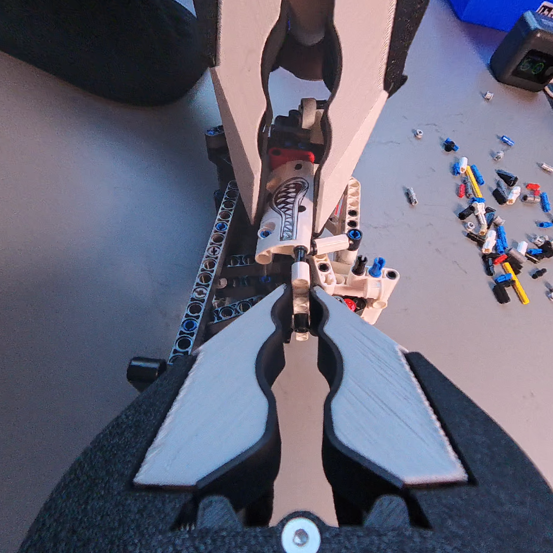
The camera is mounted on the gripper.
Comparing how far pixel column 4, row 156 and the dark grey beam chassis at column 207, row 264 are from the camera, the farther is pixel column 4, row 156.
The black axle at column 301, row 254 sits 14 cm from the camera.
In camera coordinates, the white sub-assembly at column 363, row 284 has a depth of 15 cm.
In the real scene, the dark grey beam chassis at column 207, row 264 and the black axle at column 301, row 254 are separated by 5 cm, point to point.
